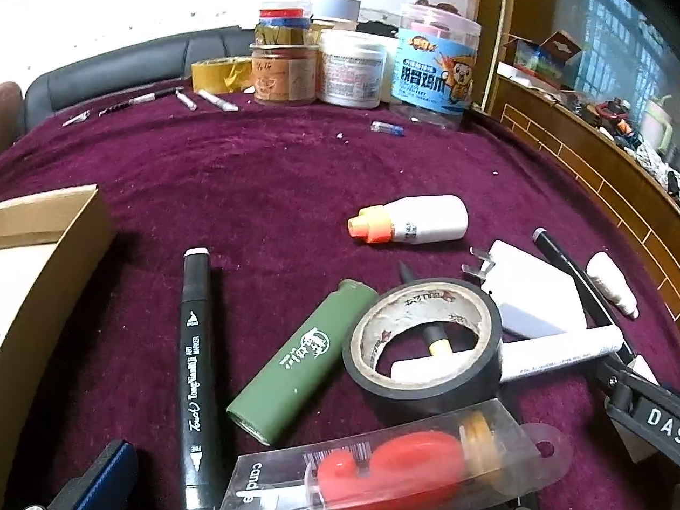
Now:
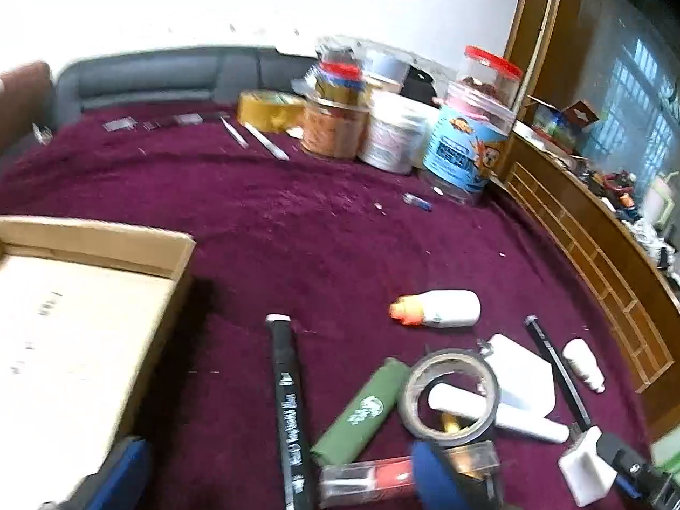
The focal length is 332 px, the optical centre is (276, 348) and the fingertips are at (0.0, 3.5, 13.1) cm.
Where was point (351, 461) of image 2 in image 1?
[284, 421]
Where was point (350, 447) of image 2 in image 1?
[281, 398]
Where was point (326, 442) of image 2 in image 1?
[247, 397]
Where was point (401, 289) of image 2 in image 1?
[364, 206]
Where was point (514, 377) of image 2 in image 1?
[529, 297]
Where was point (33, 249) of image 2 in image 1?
out of view
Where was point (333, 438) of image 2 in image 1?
[257, 389]
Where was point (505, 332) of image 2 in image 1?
[507, 241]
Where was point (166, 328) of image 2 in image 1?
[71, 286]
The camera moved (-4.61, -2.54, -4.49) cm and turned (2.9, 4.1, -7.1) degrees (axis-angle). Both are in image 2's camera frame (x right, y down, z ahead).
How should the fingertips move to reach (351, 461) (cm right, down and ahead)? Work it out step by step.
In image 1: (284, 421)
Lens distortion: small
With the camera's turn undone = (284, 421) rotated by (-2.9, -4.1, 7.1) degrees = (250, 438)
Parallax in x = 250 - 351 = -101 px
Pixels from centre = 250 - 276 = -26 px
Depth = (focal length * move right - pixels from centre * move ahead) / parallax = (332 * (-4.61) - (-26) * (-4.49)) / (-101) = (-1530.52 - 116.74) / (-101) = -1647.26 / (-101) = 16.3 cm
Right of the camera ≈ 3.9 cm
Down from the camera ≈ 5.9 cm
From the fingertips = (right, down, depth) - fingertips = (3.9, 5.9, 16.3) - (0.0, 3.5, 13.1) = (3.9, 2.4, 3.2) cm
If I closed now, would that point be between the fingertips? no
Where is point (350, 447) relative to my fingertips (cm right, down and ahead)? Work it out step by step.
In image 1: (281, 398)
Lens distortion: small
With the camera's turn undone = (281, 398) rotated by (-2.9, -4.1, 7.1) degrees = (250, 414)
Parallax in x = 250 - 350 = -100 px
Pixels from centre = 250 - 276 = -26 px
Depth = (focal length * move right - pixels from centre * move ahead) / parallax = (332 * (-4.61) - (-26) * (-4.49)) / (-100) = (-1530.52 - 116.74) / (-100) = -1647.26 / (-100) = 16.5 cm
Right of the camera ≈ 3.9 cm
Down from the camera ≈ 5.2 cm
From the fingertips = (right, down, depth) - fingertips = (3.9, 5.2, 16.5) - (0.0, 3.5, 13.1) = (3.9, 1.7, 3.4) cm
If I closed now, would that point be between the fingertips? no
